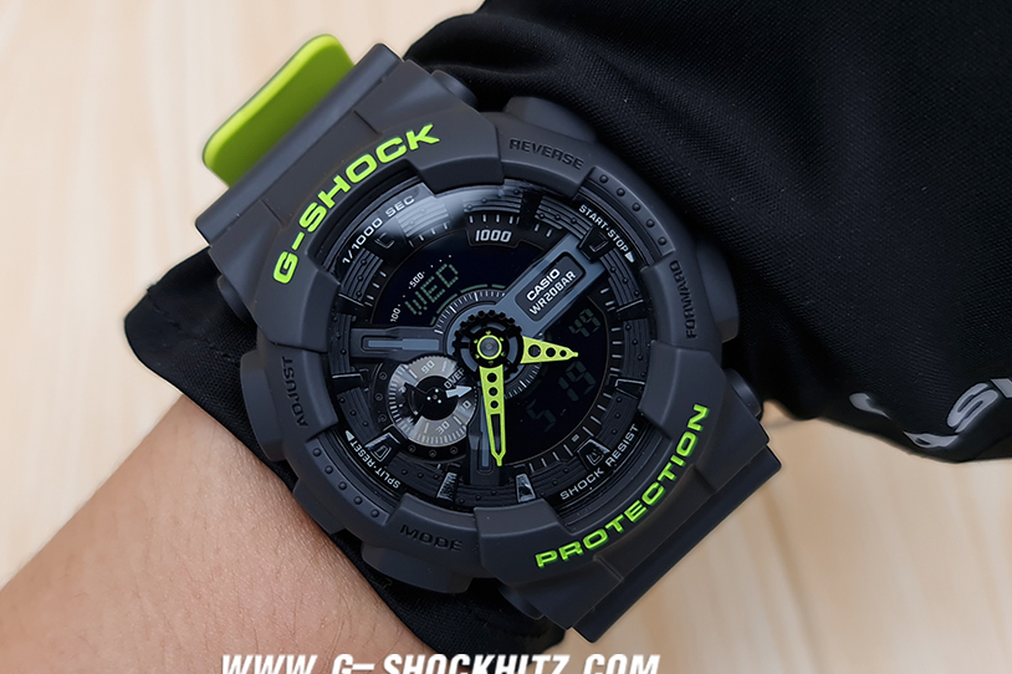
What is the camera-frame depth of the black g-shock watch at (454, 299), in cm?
14.1
